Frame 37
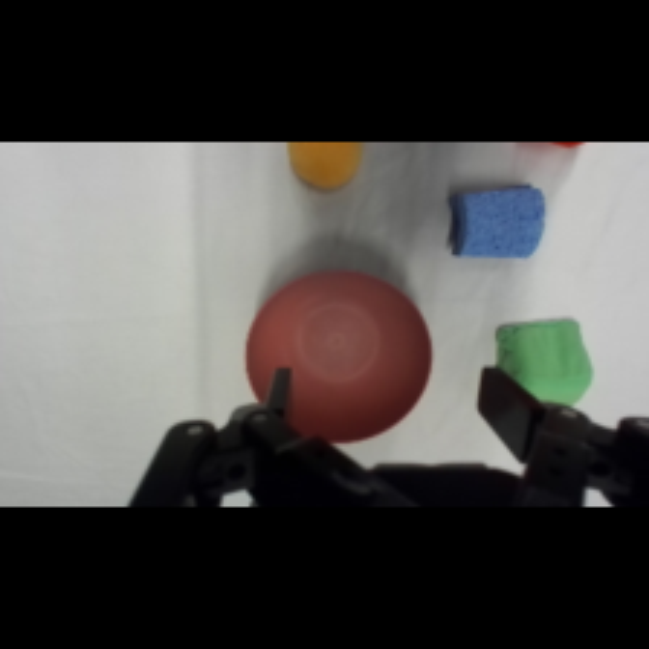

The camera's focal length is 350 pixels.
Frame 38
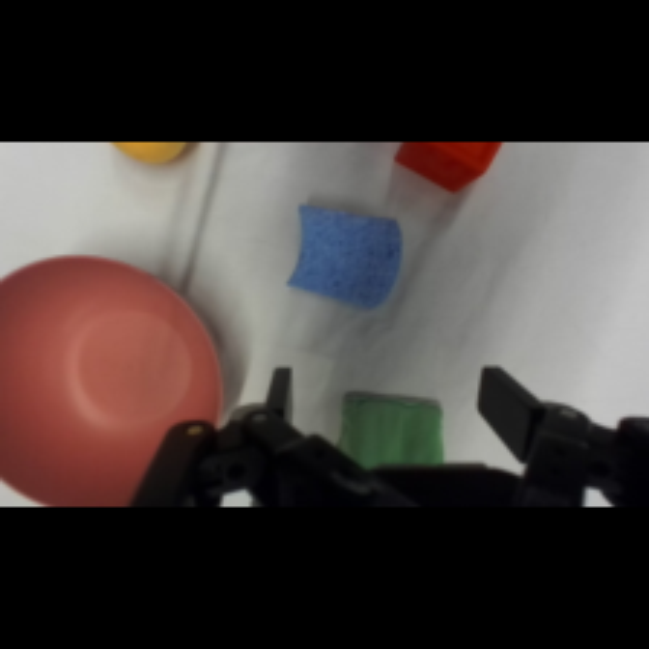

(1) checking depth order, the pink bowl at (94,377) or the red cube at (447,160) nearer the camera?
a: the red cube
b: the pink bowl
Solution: a
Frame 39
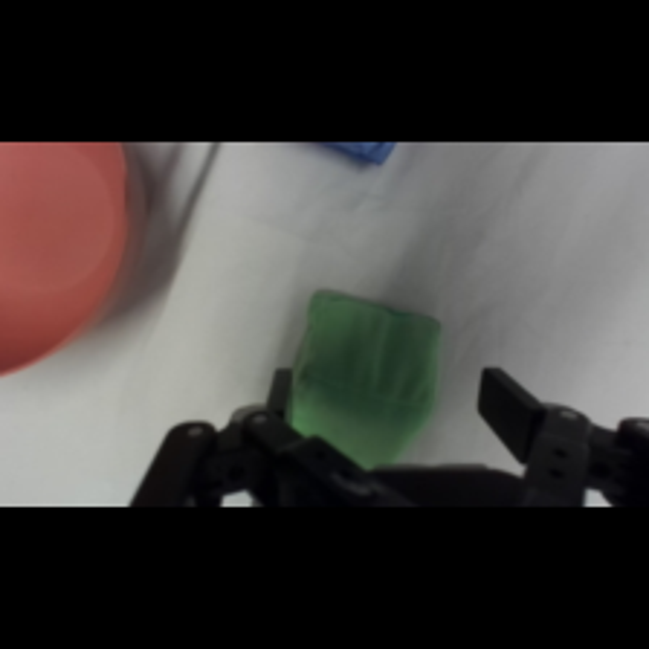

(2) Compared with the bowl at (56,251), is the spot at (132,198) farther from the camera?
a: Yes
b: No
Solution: b
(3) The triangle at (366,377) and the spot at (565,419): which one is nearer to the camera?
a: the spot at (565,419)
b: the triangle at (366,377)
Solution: a
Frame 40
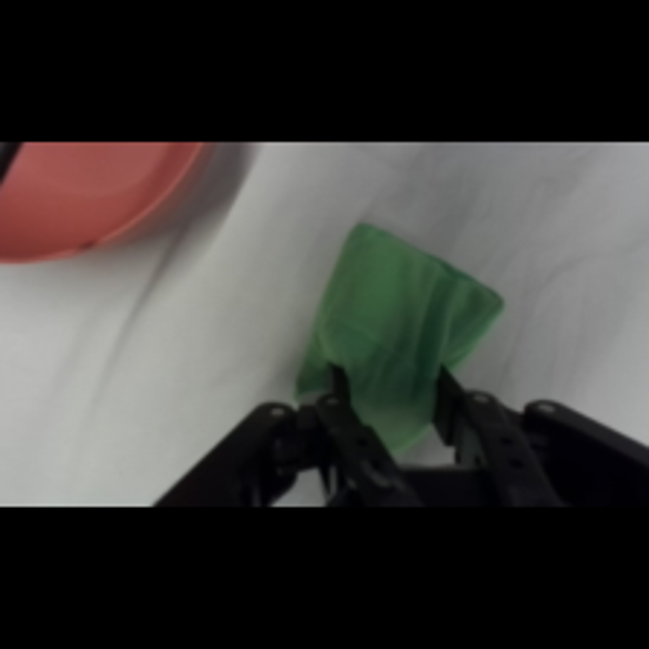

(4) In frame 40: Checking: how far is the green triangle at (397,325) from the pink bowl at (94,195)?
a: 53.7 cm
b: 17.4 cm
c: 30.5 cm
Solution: b
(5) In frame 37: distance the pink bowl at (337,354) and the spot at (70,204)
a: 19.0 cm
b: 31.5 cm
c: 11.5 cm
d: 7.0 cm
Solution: b
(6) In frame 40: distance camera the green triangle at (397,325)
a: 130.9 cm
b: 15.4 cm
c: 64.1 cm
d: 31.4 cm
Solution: b
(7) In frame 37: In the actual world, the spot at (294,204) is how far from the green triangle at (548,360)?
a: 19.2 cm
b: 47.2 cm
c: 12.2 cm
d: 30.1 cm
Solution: d
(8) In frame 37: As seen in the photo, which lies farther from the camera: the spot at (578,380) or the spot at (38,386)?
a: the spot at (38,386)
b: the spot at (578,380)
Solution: a
